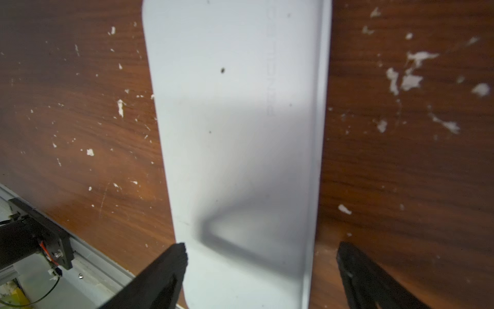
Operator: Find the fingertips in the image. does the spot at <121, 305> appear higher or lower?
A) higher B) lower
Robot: B
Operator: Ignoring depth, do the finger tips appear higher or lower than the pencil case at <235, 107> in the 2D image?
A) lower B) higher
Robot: A
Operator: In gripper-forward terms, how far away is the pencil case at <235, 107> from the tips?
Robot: 27 millimeters.
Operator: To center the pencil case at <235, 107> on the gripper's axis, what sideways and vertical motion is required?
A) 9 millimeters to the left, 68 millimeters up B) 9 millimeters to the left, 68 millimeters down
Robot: A
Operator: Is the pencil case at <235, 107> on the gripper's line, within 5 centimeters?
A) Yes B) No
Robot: B
